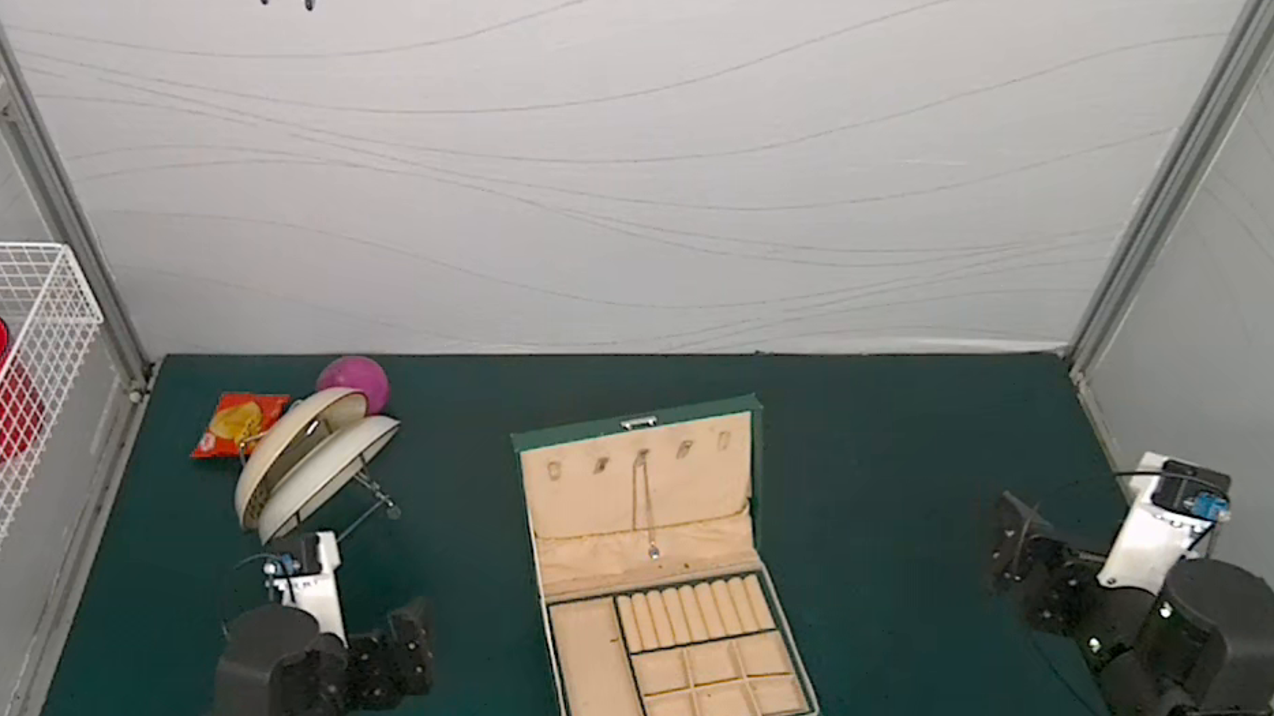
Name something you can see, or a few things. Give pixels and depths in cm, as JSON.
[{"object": "silver jewelry chain", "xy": [655, 557], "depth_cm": 96.5}, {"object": "red snack packet", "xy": [238, 422], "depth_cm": 114.8}, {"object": "cream plate front", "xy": [359, 449], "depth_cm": 91.4}, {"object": "pink ball", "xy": [360, 374], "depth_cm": 114.5}]
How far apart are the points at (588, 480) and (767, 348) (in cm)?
45.2
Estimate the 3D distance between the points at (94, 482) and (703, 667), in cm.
75.1
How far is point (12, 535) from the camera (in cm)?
69.2
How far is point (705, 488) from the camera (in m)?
0.951
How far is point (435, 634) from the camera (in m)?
0.808
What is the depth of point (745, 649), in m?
0.937
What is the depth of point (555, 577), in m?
0.969
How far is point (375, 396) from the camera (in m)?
1.148
